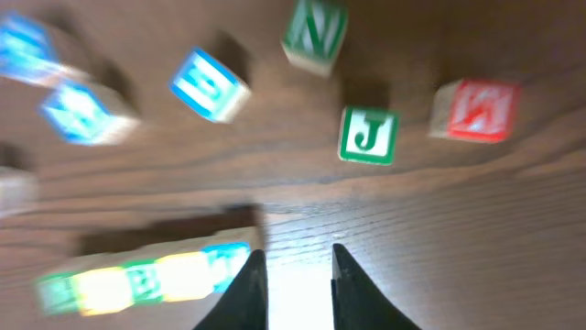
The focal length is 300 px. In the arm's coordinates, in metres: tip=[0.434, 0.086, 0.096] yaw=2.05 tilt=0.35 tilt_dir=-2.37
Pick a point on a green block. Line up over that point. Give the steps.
Green block: at (369, 127)
Going straight down, the gripper lands at: (307, 201)
Error right in the picture: about 0.034 m
Error up in the picture: about 0.049 m
Picture right, in the arm's axes = (cos(yaw), sin(yaw)) = (cos(2.05), sin(2.05)) = (-0.461, 0.887)
Picture up, in the arm's axes = (-sin(yaw), cos(yaw)) = (-0.887, -0.461)
Move = error right * picture right + error up * picture up = 0.034 * (-0.461, 0.887) + 0.049 * (-0.887, -0.461) = (-0.059, 0.008) m
New position = tip + move = (0.434, 0.086) + (-0.059, 0.008) = (0.375, 0.094) m
Distance to move = sqrt((-0.059)^2 + 0.008^2) = 0.060 m
Lined up to begin with (within 0.02 m)? 0.060 >= 0.02, so no
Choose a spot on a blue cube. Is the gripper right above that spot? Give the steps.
Blue cube: at (208, 87)
Going straight down, the gripper lands at: (307, 201)
Error right in the picture: about -0.056 m
Error up in the picture: about 0.071 m
Picture right, in the arm's axes = (cos(yaw), sin(yaw)) = (cos(2.05), sin(2.05)) = (-0.461, 0.887)
Picture up, in the arm's axes = (-sin(yaw), cos(yaw)) = (-0.887, -0.461)
Move = error right * picture right + error up * picture up = -0.056 * (-0.461, 0.887) + 0.071 * (-0.887, -0.461) = (-0.037, -0.082) m
New position = tip + move = (0.434, 0.086) + (-0.037, -0.082) = (0.397, 0.004) m
Distance to move = sqrt((-0.037)^2 + (-0.082)^2) = 0.090 m
Lined up (within 0.02 m)? 0.090 >= 0.02, so no
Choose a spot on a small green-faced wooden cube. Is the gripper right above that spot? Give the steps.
Small green-faced wooden cube: at (316, 30)
Going straight down, the gripper lands at: (307, 201)
Error right in the picture: about 0.005 m
Error up in the picture: about 0.100 m
Picture right, in the arm's axes = (cos(yaw), sin(yaw)) = (cos(2.05), sin(2.05)) = (-0.461, 0.887)
Picture up, in the arm's axes = (-sin(yaw), cos(yaw)) = (-0.887, -0.461)
Move = error right * picture right + error up * picture up = 0.005 * (-0.461, 0.887) + 0.100 * (-0.887, -0.461) = (-0.091, -0.042) m
New position = tip + move = (0.434, 0.086) + (-0.091, -0.042) = (0.343, 0.044) m
Distance to move = sqrt((-0.091)^2 + (-0.042)^2) = 0.100 m
Lined up (within 0.02 m)? 0.100 >= 0.02, so no
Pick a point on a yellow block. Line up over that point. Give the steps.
Yellow block: at (184, 273)
Going straight down, the gripper lands at: (307, 201)
Error right in the picture: about -0.075 m
Error up in the picture: about -0.043 m
Picture right, in the arm's axes = (cos(yaw), sin(yaw)) = (cos(2.05), sin(2.05)) = (-0.461, 0.887)
Picture up, in the arm's axes = (-sin(yaw), cos(yaw)) = (-0.887, -0.461)
Move = error right * picture right + error up * picture up = -0.075 * (-0.461, 0.887) + (-0.043) * (-0.887, -0.461) = (0.073, -0.047) m
New position = tip + move = (0.434, 0.086) + (0.073, -0.047) = (0.507, 0.039) m
Distance to move = sqrt(0.073^2 + (-0.047)^2) = 0.087 m
Lined up to begin with (within 0.02 m)? 0.087 >= 0.02, so no
